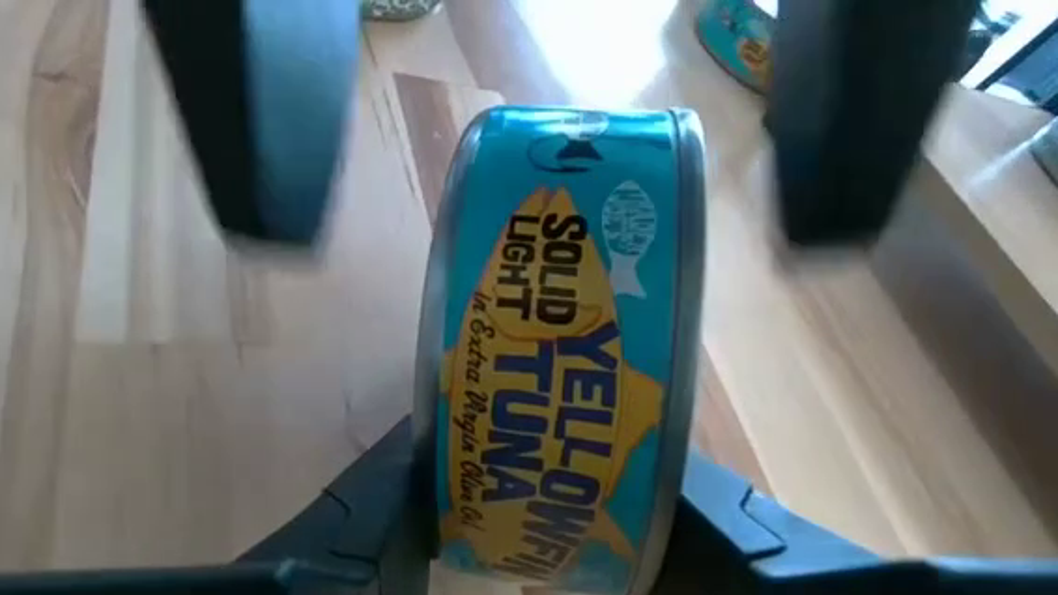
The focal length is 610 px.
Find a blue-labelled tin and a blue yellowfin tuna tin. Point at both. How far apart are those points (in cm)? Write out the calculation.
Blue-labelled tin: pixel (741, 45), depth ~ 31.8 cm
Blue yellowfin tuna tin: pixel (561, 300), depth ~ 7.0 cm
Gap across the image ~ 20.0 cm
Depth gap = 31.8 - 7.0 = 24.8 cm
Distance = sqrt(gap across the image**2 + depth gap**2) = sqrt(20.0**2 + 24.8**2) = 31.9 cm
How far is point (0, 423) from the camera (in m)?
0.111
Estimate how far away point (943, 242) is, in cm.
31.4
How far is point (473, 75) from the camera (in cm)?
23.4
